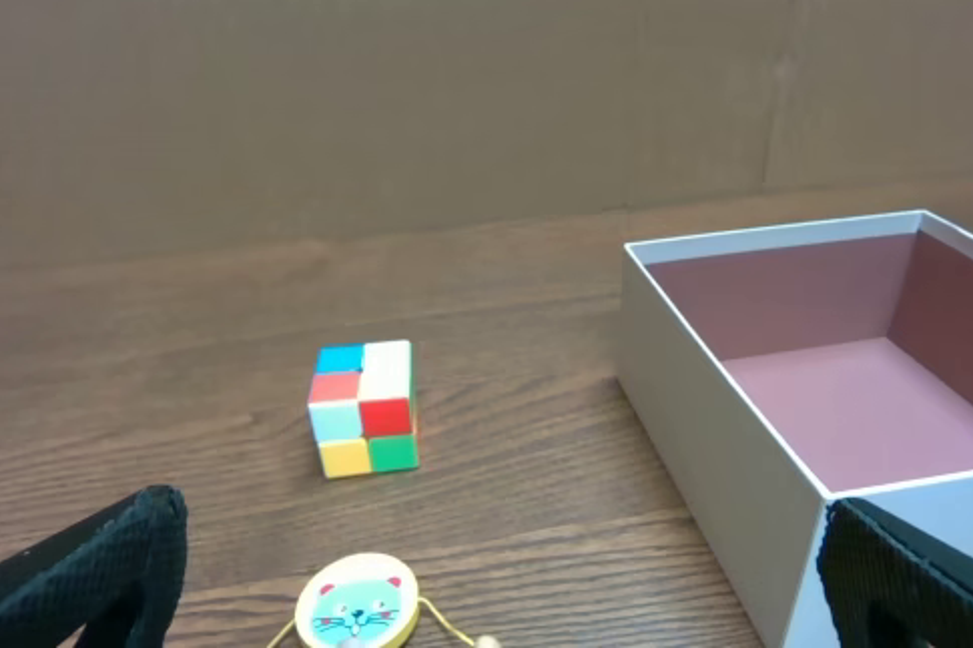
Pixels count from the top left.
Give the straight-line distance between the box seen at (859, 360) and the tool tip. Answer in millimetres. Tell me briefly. 387mm from the fingertips.
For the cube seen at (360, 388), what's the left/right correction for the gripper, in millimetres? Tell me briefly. About 72mm left, I think.
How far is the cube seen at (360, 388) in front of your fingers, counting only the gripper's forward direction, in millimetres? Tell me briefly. Roughly 197mm.
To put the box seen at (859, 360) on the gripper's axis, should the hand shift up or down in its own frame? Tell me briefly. Go down.
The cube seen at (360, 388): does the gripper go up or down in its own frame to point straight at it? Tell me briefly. Move down.
